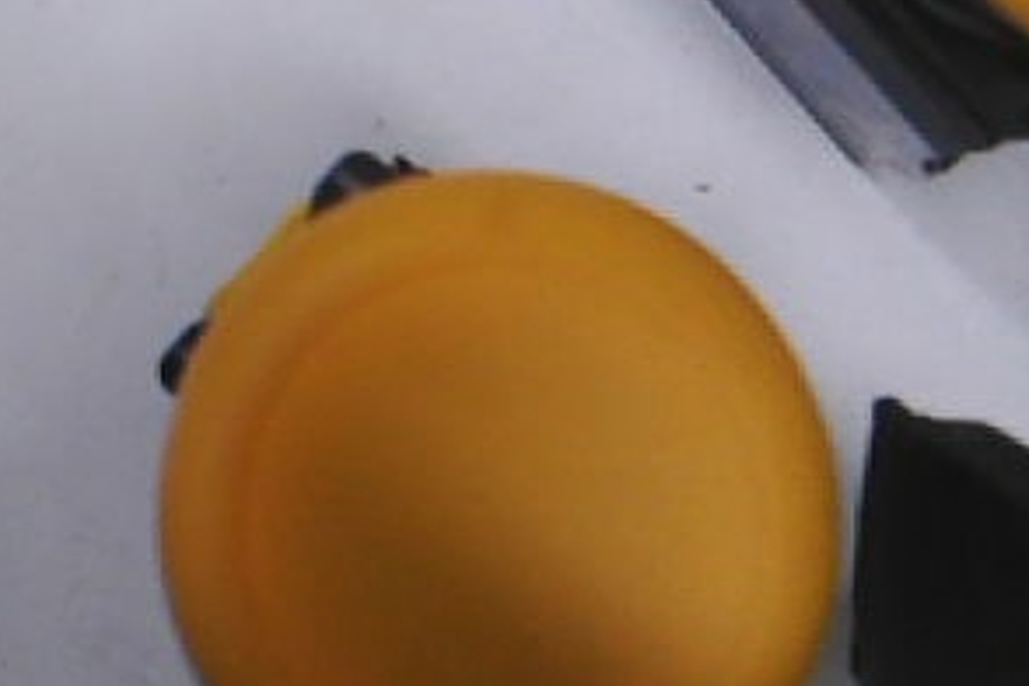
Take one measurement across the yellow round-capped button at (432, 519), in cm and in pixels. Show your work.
Physical size ≈ 3.7 cm
Opposite edges: (166, 519), (834, 519)
Size in pixels = 834 − 166 = 668 px
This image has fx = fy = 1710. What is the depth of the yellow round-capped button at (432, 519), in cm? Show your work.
Distance = focal length × physical size ÷ size in pixels = 1710 × 3.7 ÷ 668 = 9.5 cm
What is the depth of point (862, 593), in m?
0.124
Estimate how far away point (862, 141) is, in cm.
16.4
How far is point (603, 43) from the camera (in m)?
0.172
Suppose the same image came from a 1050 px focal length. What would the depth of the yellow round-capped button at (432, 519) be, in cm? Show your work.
Distance = focal length × physical size ÷ size in pixels = 1050 × 3.7 ÷ 668 = 5.8 cm
